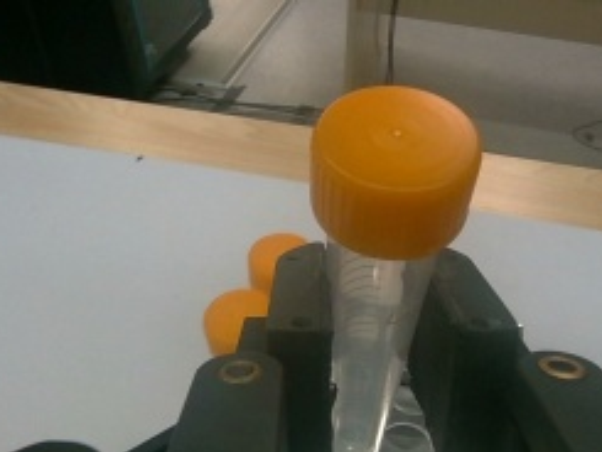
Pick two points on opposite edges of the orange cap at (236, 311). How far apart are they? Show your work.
True size ≈ 1.8 cm
Opposite edges: (208, 343), (254, 291)
Size in the image = sqrt((254 - 208)^2 + (343 - 291)^2) = 69 px
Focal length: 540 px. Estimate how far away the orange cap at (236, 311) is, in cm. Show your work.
Distance from the camera = focal length * true size / size in the image = 540 * 1.8 / 69 = 14.1 cm
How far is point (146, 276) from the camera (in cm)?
32.6
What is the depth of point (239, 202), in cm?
37.1
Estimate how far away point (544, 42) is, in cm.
205.3
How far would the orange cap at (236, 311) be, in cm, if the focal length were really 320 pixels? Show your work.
Distance from the camera = focal length * true size / size in the image = 320 * 1.8 / 69 = 8.3 cm
